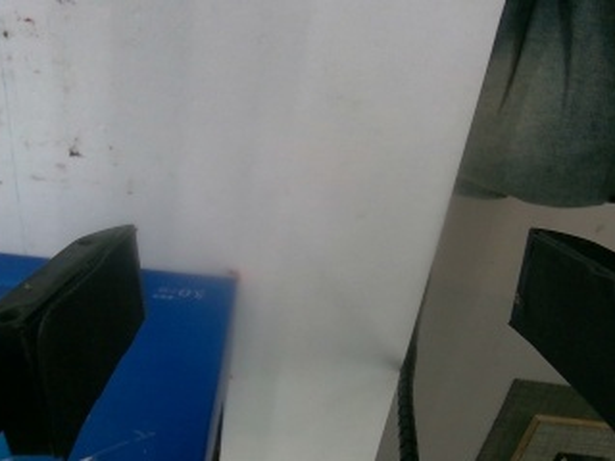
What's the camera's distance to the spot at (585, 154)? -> Looks like 0.393 m.
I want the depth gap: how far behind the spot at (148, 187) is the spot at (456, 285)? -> Depth difference is 0.802 m.
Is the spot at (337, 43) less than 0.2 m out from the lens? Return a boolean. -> false
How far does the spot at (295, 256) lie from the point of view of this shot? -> It's 0.305 m away.
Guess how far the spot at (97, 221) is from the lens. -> The camera is 0.284 m from the spot at (97, 221).
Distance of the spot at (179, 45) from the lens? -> It's about 0.248 m away.
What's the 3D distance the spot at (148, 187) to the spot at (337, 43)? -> I get 0.153 m.
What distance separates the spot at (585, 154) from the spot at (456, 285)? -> Around 0.728 m.
